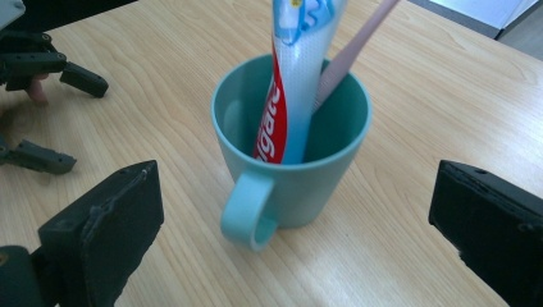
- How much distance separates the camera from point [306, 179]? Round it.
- 14 cm
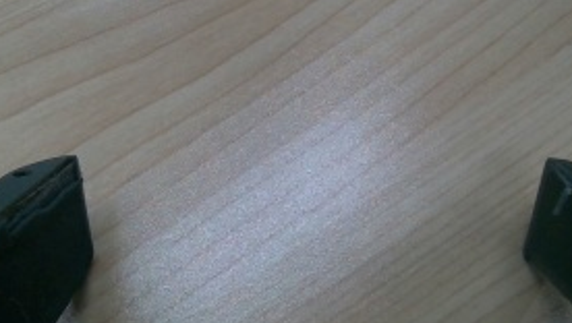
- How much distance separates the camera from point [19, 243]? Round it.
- 6 cm
